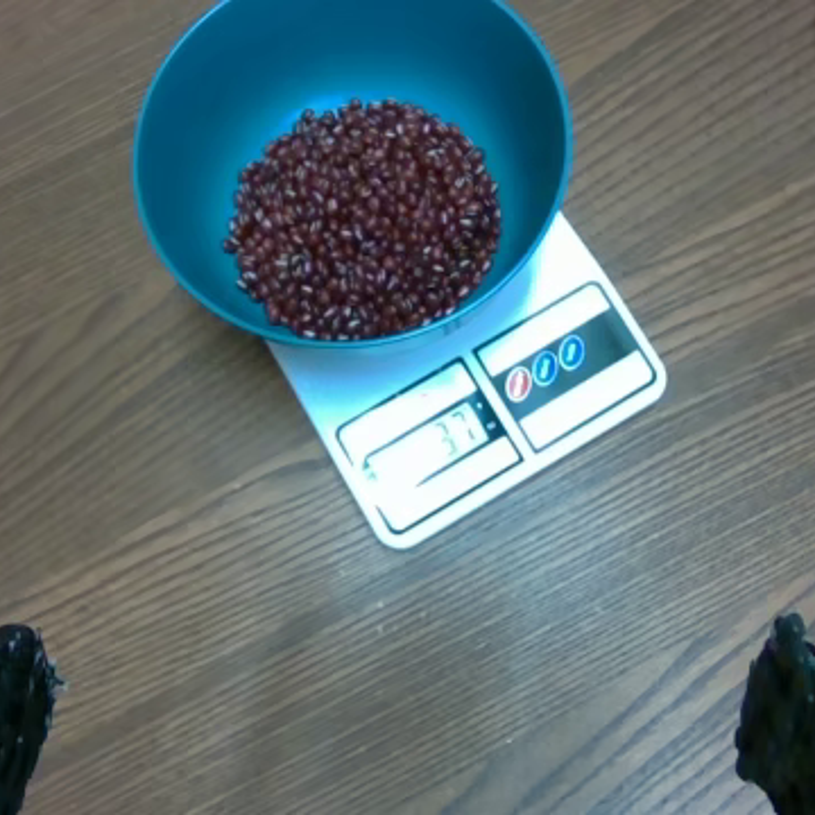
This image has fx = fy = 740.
Prompt: How far must the arm move sideways so the gripper is aligned with the bowl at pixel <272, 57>, in inches?
Response: 2.4 left

Prompt: In which direction and by how much should the end effector translate sideways to align with the white scale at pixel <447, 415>, in inches?
Response: 0.7 right

Prompt: In the wrist camera, up or down from the end effector centerline, how far is the bowl, in inches?
Response: 2.7 up

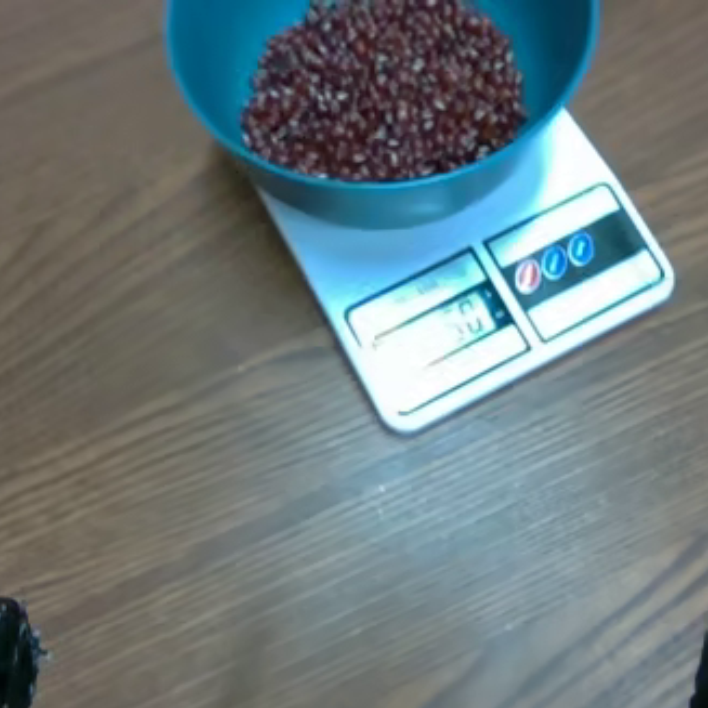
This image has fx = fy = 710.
Prompt: How far must the arm move sideways so the gripper is aligned with the light-blue bowl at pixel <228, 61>, in inches?
Response: 2.6 left

Prompt: In which direction and by how much should the end effector translate sideways to align with the scale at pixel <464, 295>, in inches?
Response: 1.6 right

Prompt: In the wrist camera, up or down from the end effector centerline, how far is the light-blue bowl, in inches?
Response: 2.6 up

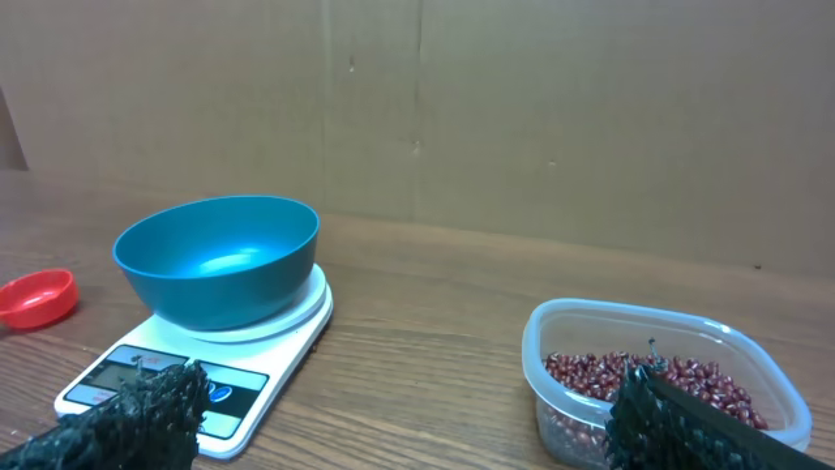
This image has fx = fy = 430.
Prompt: How far must the arm move sideways so the gripper is aligned with the scale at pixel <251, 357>, in inches?
Response: 5.2 left

Prompt: In which direction and by how much should the end effector translate sideways to align with the bowl at pixel <213, 259>, in inches?
Response: 8.2 left

